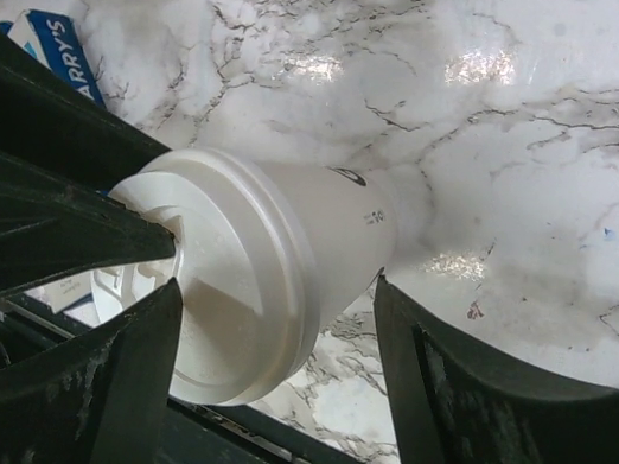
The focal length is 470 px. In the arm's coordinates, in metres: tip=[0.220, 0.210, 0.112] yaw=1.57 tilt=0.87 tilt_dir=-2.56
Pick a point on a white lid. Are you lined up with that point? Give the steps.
White lid: at (247, 315)
Where the gripper would land if lowered vertically: (277, 293)
Error right in the image ~ 0.002 m
Error up in the image ~ -0.001 m
Image right, in the arm's axes = (cos(yaw), sin(yaw)) = (cos(1.57), sin(1.57)) = (0.001, 1.000)
Image up, in the arm's axes = (-sin(yaw), cos(yaw)) = (-1.000, 0.001)
Move = error right * image right + error up * image up = 0.002 * (0.001, 1.000) + (-0.001) * (-1.000, 0.001) = (0.001, 0.002) m
New position = tip + move = (0.220, 0.210) + (0.001, 0.002) = (0.221, 0.212) m
Distance to move = sqrt(0.001**2 + 0.002**2) = 0.002 m
Lined up (within 0.02 m)? 0.002 < 0.02, so yes
